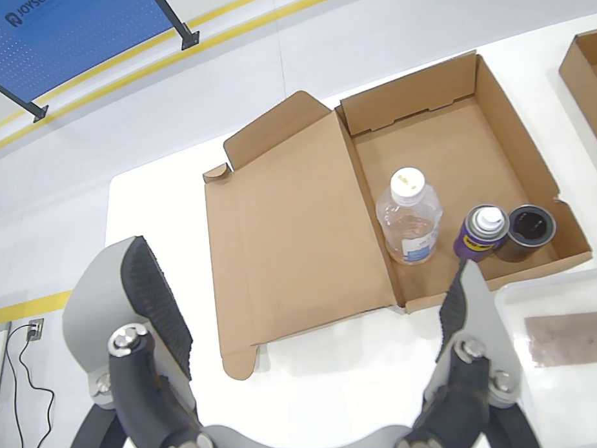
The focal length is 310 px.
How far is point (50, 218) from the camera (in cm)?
191.1
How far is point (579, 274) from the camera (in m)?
0.37
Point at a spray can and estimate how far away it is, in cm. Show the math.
Pixel: (485, 224)
Endpoints: (462, 225), (501, 242)
Size in pixels = √((501 − 462)² + (242 − 225)²) = 43 px
Physical size ≈ 4.4 cm
Distance = focal length × physical size ÷ size in pixels = 310 × 4.4 ÷ 43 = 31.7 cm
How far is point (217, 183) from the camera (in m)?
0.56
